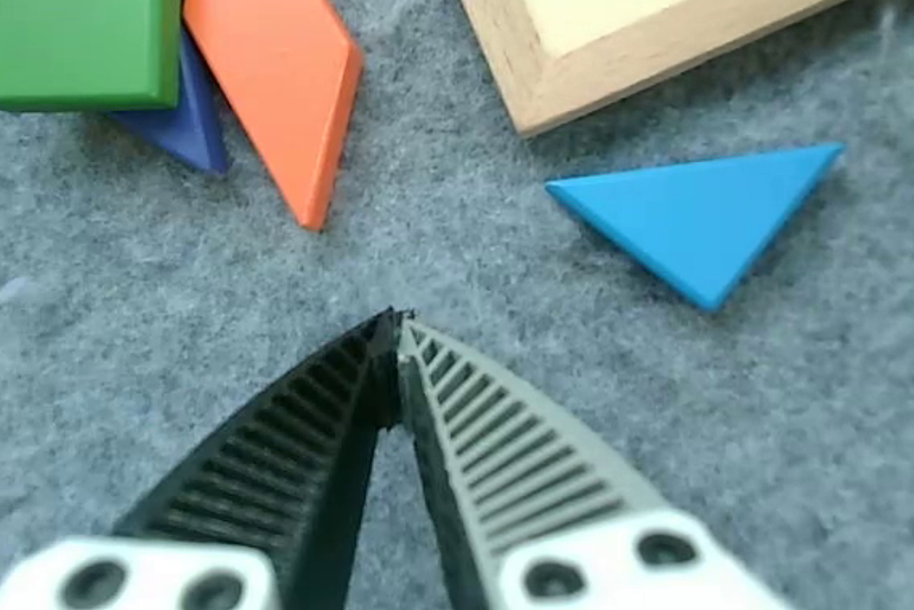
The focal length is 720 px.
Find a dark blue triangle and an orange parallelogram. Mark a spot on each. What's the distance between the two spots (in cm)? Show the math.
Dark blue triangle: pixel (190, 122), depth ≈ 13.2 cm
Orange parallelogram: pixel (270, 34), depth ≈ 12.9 cm
Offset across the image ≈ 2.2 cm
Depth offset = 13.2 - 12.9 = 0.3 cm
Straight-line distance = √(offset across the image² + depth offset²) = √(2.2² + 0.3²) = 2.2 cm
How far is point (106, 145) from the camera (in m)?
0.143
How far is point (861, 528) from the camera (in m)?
0.114
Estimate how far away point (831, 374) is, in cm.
11.6
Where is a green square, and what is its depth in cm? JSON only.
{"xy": [82, 10], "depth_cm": 12.8}
